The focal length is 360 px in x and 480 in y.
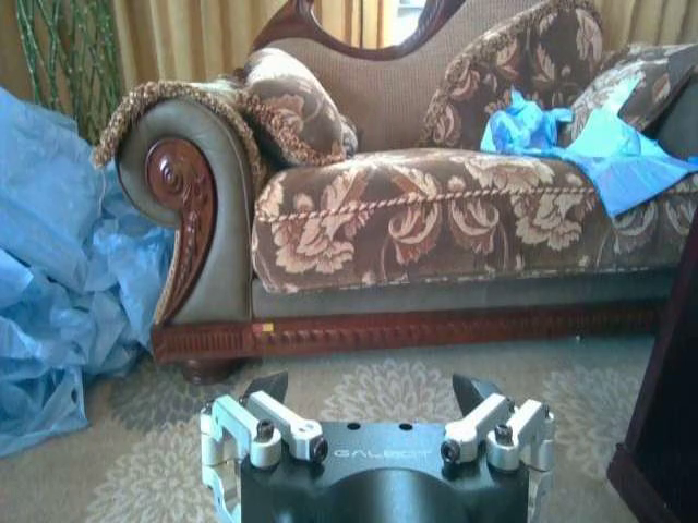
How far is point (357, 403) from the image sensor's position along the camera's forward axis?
990 millimetres

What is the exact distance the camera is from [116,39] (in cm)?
179.9

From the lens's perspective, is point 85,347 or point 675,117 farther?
point 675,117

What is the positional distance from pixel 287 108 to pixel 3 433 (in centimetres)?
89.0

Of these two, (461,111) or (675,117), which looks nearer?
(675,117)

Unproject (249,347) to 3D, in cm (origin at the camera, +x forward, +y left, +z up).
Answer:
(98.1, 29.1, -16.9)

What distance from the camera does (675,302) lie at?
67.8cm

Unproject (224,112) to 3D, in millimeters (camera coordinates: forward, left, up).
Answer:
(840, 309, 272)

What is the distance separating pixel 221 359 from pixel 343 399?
34.9 cm

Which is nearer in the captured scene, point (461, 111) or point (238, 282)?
point (238, 282)

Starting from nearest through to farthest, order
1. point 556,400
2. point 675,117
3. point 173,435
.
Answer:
point 173,435, point 556,400, point 675,117

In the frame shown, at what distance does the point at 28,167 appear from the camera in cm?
104.3

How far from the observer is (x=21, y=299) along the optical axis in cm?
86.4

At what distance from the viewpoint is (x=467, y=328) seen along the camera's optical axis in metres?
1.052

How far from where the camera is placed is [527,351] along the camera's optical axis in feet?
3.887

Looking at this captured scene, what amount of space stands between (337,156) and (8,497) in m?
0.944

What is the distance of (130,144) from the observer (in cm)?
80.2

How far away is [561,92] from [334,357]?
1.264 meters

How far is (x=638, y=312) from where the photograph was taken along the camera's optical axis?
1.112 metres

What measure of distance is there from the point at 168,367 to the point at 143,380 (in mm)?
72

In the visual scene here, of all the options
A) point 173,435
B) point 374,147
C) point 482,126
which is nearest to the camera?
point 173,435

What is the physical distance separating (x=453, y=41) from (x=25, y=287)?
5.761 ft

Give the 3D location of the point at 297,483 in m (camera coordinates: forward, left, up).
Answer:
(0.122, 0.020, -0.056)
